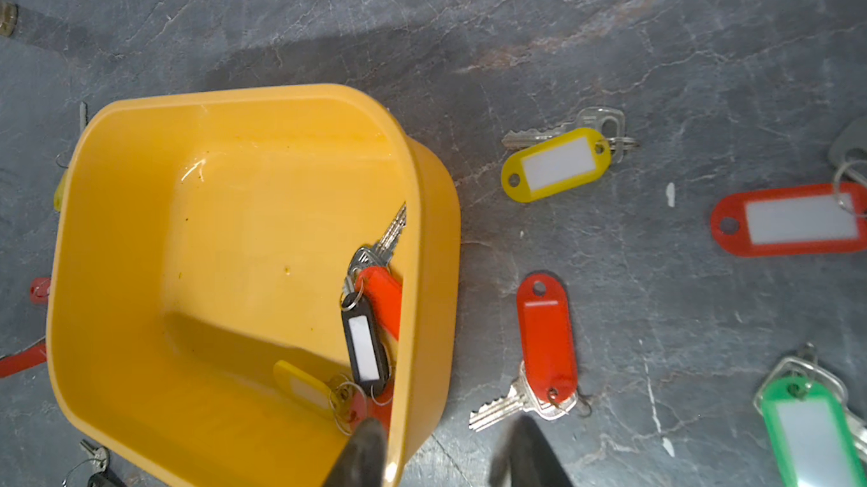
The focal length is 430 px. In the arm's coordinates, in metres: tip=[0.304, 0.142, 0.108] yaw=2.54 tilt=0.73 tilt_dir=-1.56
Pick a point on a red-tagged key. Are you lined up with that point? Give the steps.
Red-tagged key: at (545, 326)
Going straight down, the gripper lands at: (554, 336)
Offset right in the image ≈ -0.004 m
Offset up in the image ≈ 0.004 m
Image right, in the arm's axes = (cos(yaw), sin(yaw)) = (cos(2.54), sin(2.54)) = (-0.824, 0.566)
Image up, in the arm's axes = (-sin(yaw), cos(yaw)) = (-0.566, -0.824)
Move = offset right × image right + offset up × image up = -0.004 × (-0.824, 0.566) + 0.004 × (-0.566, -0.824) = (0.001, -0.006) m
New position = tip + move = (0.304, 0.142) + (0.001, -0.006) = (0.305, 0.136) m
Distance to move = √(0.001² + (-0.006)²) = 0.006 m
Lined up (within 0.02 m)? 0.006 < 0.02, so yes
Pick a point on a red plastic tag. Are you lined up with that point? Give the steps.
Red plastic tag: at (783, 221)
Going straight down, the gripper lands at: (554, 336)
Offset right in the image ≈ 0.081 m
Offset up in the image ≈ 0.046 m
Image right, in the arm's axes = (cos(yaw), sin(yaw)) = (cos(2.54), sin(2.54)) = (-0.824, 0.566)
Image up, in the arm's axes = (-sin(yaw), cos(yaw)) = (-0.566, -0.824)
Move = offset right × image right + offset up × image up = 0.081 × (-0.824, 0.566) + 0.046 × (-0.566, -0.824) = (-0.093, 0.008) m
New position = tip + move = (0.304, 0.142) + (-0.093, 0.008) = (0.211, 0.150) m
Distance to move = √((-0.093)² + 0.008²) = 0.093 m
Lined up (within 0.02 m)? 0.093 ≥ 0.02, so no
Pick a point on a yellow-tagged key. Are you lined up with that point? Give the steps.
Yellow-tagged key: at (567, 162)
Going straight down, the gripper lands at: (554, 336)
Offset right in the image ≈ 0.007 m
Offset up in the image ≈ 0.070 m
Image right, in the arm's axes = (cos(yaw), sin(yaw)) = (cos(2.54), sin(2.54)) = (-0.824, 0.566)
Image up, in the arm's axes = (-sin(yaw), cos(yaw)) = (-0.566, -0.824)
Move = offset right × image right + offset up × image up = 0.007 × (-0.824, 0.566) + 0.070 × (-0.566, -0.824) = (-0.045, -0.054) m
New position = tip + move = (0.304, 0.142) + (-0.045, -0.054) = (0.259, 0.088) m
Distance to move = √((-0.045)² + (-0.054)²) = 0.070 m
Lined up (within 0.02 m)? 0.070 ≥ 0.02, so no
